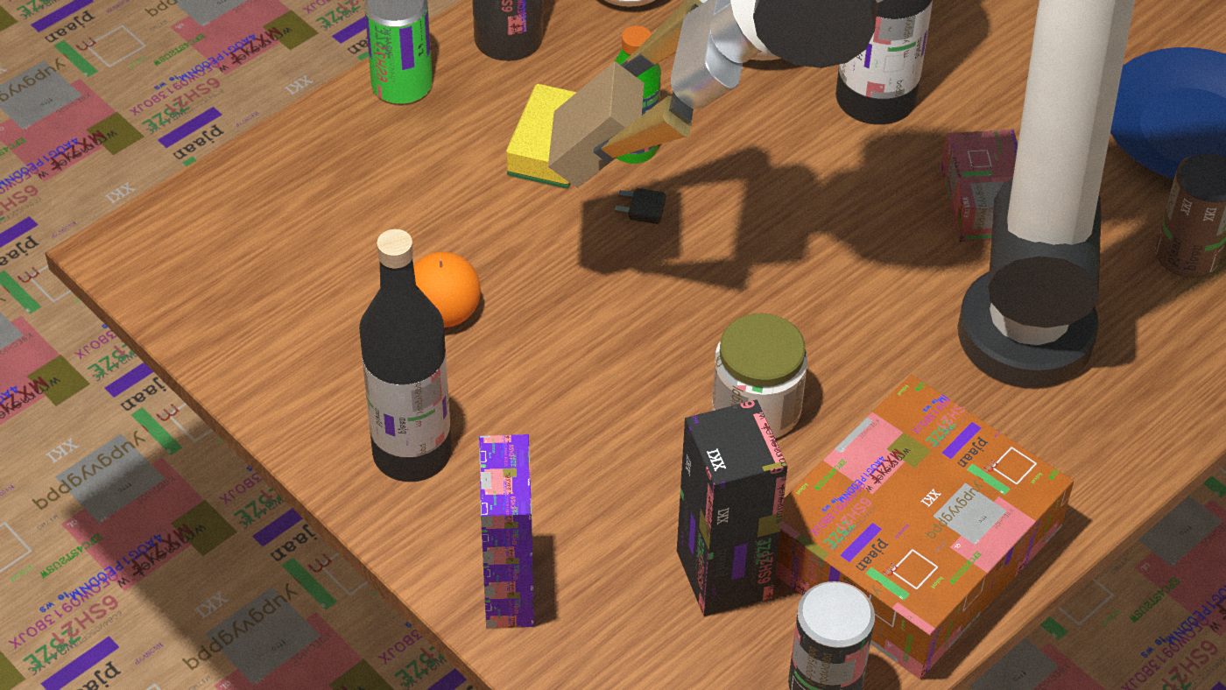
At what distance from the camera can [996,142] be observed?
2532 millimetres

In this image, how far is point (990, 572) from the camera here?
2.176 m

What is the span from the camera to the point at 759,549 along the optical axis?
216.6cm

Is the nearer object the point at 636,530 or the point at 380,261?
the point at 380,261

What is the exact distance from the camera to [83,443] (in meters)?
3.327

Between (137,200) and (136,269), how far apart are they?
95 mm

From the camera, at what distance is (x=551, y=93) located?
8.487ft

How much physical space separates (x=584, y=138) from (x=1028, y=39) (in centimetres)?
67.7

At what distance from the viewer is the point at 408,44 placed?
255.6cm

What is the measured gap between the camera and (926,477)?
223.3cm

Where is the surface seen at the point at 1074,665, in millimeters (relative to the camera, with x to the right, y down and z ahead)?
(590, 410, 3130)

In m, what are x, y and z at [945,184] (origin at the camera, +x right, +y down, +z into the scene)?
(0.348, -0.168, 2.563)

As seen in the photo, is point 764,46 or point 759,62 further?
point 759,62

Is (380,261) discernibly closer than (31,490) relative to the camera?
Yes

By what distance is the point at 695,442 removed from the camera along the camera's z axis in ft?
6.864

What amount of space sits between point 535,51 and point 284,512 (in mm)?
872

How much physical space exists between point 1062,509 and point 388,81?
2.801 feet
